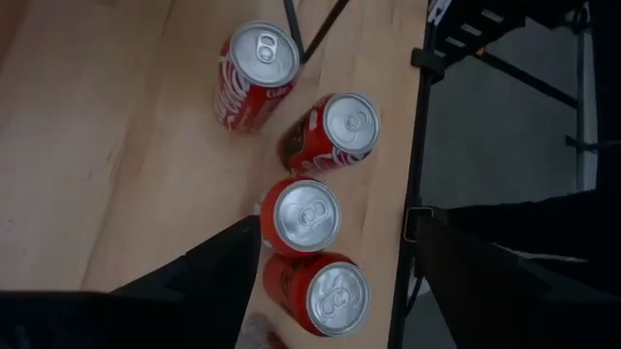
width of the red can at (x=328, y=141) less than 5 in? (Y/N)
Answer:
Y.
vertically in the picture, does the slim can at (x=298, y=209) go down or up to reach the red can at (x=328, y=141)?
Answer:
Up.
